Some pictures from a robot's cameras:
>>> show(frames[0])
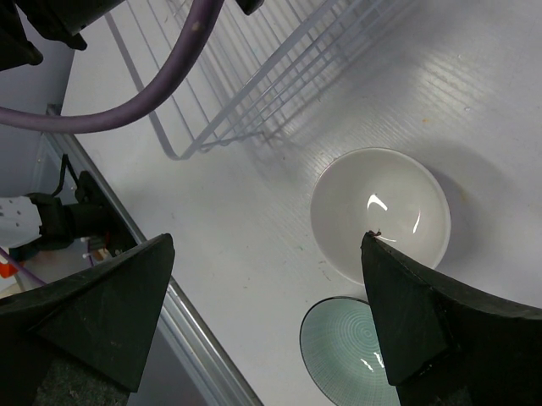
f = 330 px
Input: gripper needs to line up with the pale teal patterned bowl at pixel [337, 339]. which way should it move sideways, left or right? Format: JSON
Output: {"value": "right"}
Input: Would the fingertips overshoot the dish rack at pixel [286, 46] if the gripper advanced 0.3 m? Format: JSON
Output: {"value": true}
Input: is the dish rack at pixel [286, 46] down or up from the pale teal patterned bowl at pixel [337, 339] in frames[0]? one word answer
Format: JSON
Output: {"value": "up"}
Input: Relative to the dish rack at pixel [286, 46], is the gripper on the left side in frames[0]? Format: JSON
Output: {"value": true}
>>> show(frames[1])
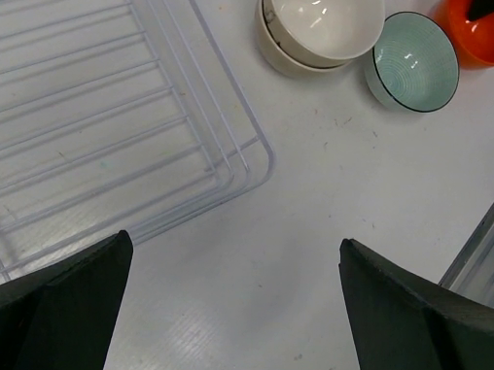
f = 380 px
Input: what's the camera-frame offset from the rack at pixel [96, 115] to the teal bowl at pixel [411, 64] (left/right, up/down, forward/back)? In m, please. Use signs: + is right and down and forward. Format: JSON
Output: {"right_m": 0.332, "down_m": -0.079, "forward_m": 0.086}
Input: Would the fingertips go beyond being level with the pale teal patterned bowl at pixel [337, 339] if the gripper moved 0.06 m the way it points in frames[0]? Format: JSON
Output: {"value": true}
